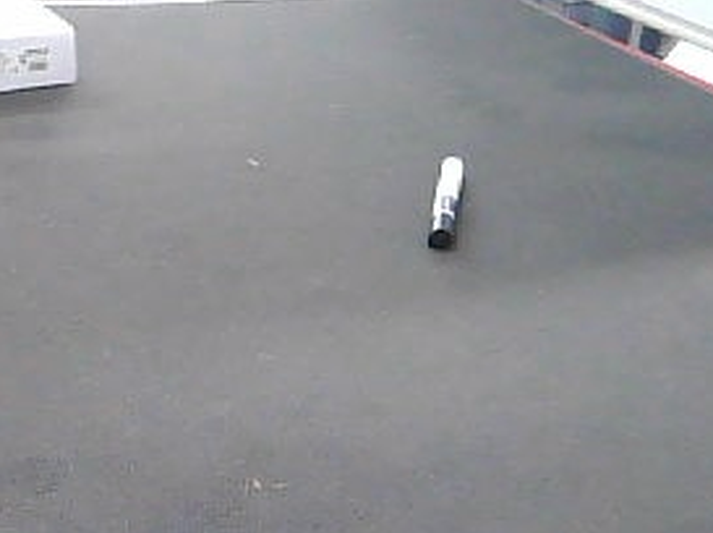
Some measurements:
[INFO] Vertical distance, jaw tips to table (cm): 24
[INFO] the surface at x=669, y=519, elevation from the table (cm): 0
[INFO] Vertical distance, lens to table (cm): 33
